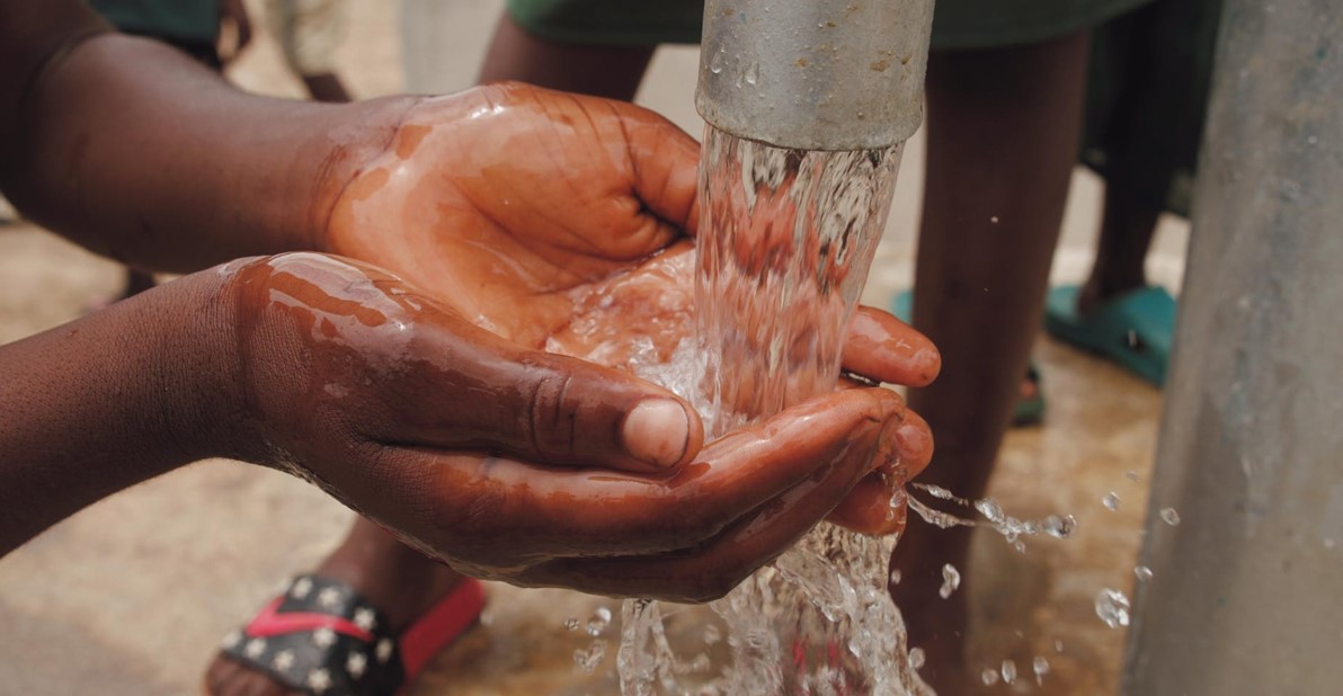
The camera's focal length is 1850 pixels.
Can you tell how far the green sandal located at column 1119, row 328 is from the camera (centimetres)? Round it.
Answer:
Maybe 171 cm.
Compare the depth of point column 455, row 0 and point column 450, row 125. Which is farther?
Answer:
Point column 455, row 0 sits farther back.
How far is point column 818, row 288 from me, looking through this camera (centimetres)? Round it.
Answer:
82 cm from the camera.
